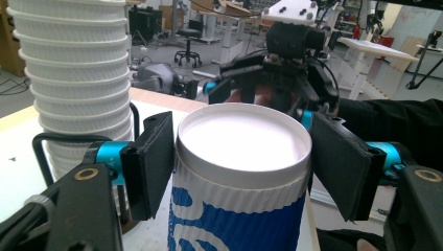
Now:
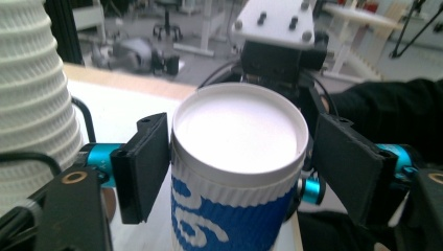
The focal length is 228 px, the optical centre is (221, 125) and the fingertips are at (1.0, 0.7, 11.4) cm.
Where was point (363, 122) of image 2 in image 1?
[370, 130]
